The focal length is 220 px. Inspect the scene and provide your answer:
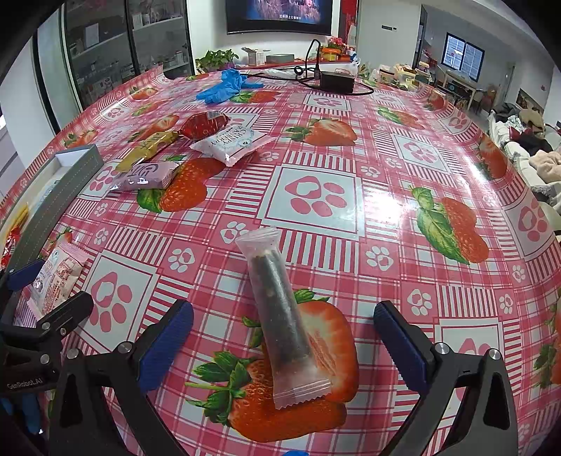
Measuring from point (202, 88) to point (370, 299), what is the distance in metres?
0.522

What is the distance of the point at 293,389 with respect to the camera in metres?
0.081

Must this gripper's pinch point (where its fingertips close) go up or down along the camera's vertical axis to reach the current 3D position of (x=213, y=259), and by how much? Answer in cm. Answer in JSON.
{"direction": "up", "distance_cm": 2.4}

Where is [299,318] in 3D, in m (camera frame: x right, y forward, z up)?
(0.008, 0.099, -0.038)

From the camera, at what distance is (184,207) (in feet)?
0.513

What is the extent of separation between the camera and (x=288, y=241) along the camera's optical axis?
138mm

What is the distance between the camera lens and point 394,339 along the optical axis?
0.266ft

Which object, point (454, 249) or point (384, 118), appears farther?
point (384, 118)

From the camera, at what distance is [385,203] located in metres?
0.160

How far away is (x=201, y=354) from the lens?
0.317ft

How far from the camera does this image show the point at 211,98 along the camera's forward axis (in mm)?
294

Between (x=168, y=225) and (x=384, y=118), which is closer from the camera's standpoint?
(x=168, y=225)

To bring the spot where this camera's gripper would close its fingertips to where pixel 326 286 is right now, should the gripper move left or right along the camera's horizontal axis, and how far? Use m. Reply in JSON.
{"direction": "right", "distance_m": 0.024}

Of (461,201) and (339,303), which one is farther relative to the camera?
(461,201)

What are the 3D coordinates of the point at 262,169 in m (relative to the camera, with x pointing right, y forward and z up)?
(-0.018, 0.183, 0.061)

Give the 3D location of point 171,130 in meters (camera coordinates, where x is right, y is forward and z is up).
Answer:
(-0.157, 0.247, 0.153)

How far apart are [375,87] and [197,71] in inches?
63.75

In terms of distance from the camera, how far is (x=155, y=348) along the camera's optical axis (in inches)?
2.63

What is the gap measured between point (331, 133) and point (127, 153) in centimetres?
26.7

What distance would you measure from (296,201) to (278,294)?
3.07 inches

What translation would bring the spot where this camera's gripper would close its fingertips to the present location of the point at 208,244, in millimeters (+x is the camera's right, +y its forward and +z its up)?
(-50, 7, 33)

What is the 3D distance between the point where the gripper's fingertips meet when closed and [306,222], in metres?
0.053

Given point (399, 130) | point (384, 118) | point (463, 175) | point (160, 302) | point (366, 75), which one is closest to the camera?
point (160, 302)

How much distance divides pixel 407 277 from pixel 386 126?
0.784 feet

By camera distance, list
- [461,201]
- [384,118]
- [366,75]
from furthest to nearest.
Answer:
[366,75] > [384,118] > [461,201]

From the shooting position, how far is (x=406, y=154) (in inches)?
8.20

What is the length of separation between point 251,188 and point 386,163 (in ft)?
0.452
